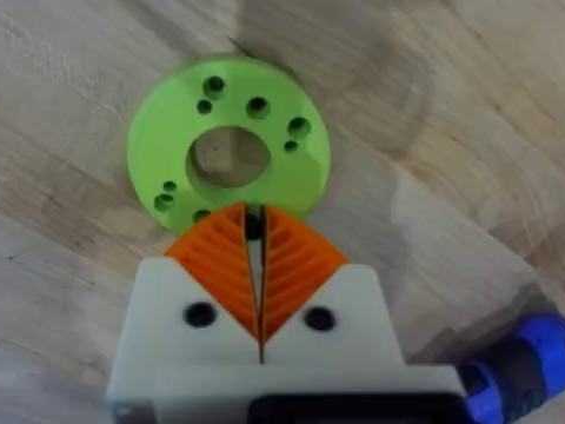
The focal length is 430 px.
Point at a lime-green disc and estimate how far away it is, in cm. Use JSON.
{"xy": [228, 92], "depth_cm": 17.2}
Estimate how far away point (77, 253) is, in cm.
23.0
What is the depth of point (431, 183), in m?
0.217
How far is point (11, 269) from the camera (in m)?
0.234
